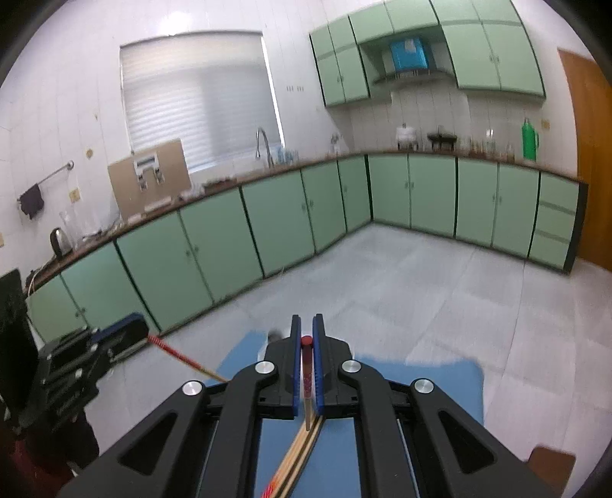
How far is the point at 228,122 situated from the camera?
1680mm

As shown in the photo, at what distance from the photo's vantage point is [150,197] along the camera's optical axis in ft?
3.985

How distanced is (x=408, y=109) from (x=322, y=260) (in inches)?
72.62

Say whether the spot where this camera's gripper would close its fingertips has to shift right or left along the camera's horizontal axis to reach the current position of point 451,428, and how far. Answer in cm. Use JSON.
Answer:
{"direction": "right", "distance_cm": 4.4}

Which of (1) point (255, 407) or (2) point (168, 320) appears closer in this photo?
(1) point (255, 407)

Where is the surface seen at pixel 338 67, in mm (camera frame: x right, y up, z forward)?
(333, 2008, 1810)

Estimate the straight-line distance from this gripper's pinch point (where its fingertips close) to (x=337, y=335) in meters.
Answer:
1.100

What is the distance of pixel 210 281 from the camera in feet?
4.730

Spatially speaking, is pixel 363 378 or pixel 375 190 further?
pixel 375 190

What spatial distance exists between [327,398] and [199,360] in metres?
1.307

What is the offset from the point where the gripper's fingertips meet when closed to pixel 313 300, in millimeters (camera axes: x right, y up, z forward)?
(42, -211, 1331)

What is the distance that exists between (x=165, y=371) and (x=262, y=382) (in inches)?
54.04

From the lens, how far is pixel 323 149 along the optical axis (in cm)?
237.3

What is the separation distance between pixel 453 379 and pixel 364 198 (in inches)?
82.20

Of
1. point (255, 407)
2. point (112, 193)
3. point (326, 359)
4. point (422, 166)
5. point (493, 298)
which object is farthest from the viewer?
point (422, 166)

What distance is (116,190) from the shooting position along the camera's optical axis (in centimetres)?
105.0

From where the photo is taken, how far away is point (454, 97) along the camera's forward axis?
147.9 cm

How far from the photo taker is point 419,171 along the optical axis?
5.725ft

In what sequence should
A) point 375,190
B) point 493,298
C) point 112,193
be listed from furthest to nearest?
point 375,190, point 112,193, point 493,298

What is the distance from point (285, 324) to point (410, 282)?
835 millimetres

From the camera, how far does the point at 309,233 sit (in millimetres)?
1853

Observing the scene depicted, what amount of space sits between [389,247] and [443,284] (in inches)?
25.88

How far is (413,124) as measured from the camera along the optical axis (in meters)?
1.978

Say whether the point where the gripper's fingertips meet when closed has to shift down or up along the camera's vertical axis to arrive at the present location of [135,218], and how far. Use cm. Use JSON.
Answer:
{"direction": "up", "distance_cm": 28.6}

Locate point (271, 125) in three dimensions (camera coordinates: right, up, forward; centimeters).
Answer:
(-32.5, 127.8, 193.8)

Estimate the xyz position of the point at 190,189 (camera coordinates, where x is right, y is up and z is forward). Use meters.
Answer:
(-0.766, 0.469, 1.370)

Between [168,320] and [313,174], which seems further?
[313,174]
